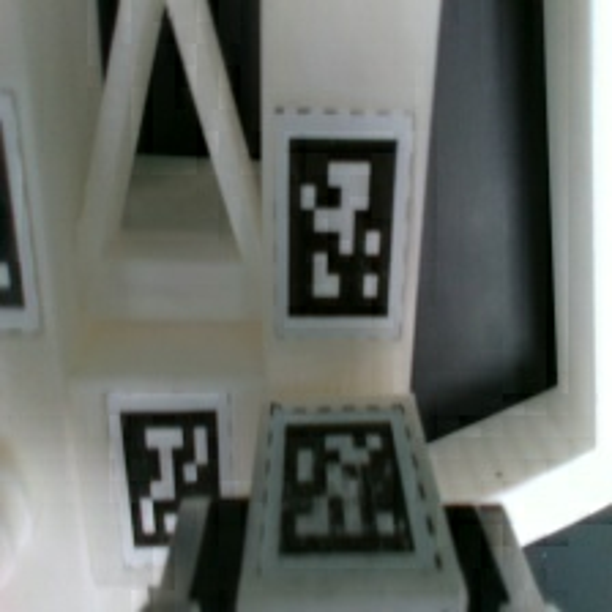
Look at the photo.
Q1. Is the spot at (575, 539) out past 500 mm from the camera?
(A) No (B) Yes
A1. A

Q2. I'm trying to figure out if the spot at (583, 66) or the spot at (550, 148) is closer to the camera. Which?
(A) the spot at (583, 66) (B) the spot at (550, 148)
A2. A

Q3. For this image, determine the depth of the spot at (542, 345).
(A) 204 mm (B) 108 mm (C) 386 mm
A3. A

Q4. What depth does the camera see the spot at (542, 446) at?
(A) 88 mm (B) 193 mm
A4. B

